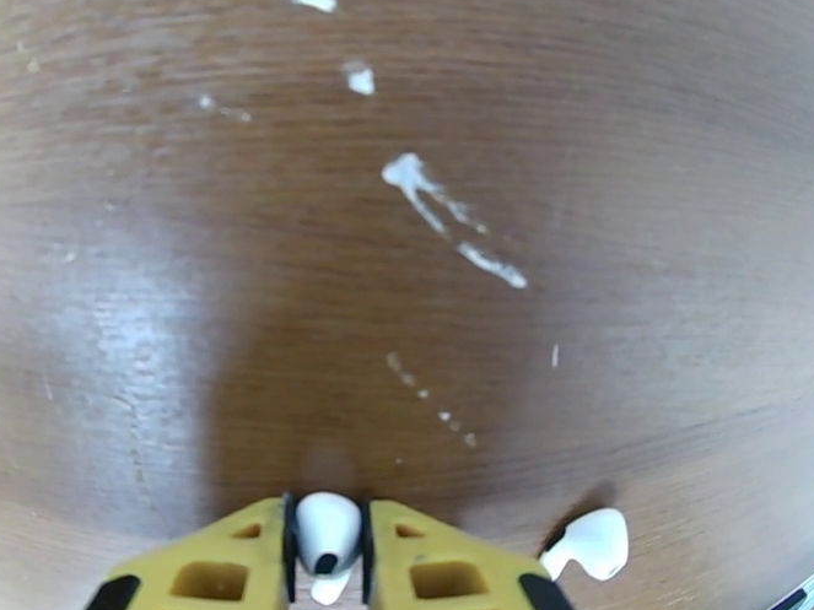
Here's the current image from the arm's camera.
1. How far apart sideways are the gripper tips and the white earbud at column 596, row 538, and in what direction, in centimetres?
5.3 centimetres right
